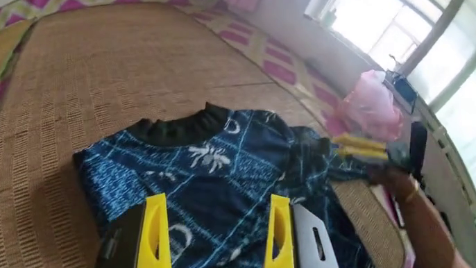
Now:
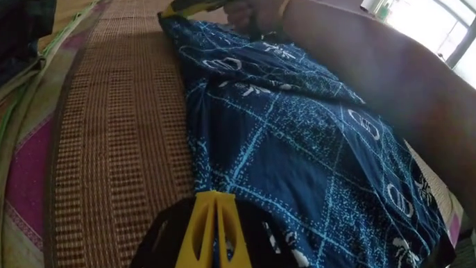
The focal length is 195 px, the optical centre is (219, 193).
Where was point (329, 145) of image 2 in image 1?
out of view
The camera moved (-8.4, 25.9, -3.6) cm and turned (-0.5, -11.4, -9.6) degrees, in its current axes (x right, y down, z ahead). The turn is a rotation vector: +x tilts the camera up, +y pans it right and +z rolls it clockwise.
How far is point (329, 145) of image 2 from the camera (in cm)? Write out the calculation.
Match in image 1: out of view, so can't triangulate
Estimated depth ≈ 24.3 cm
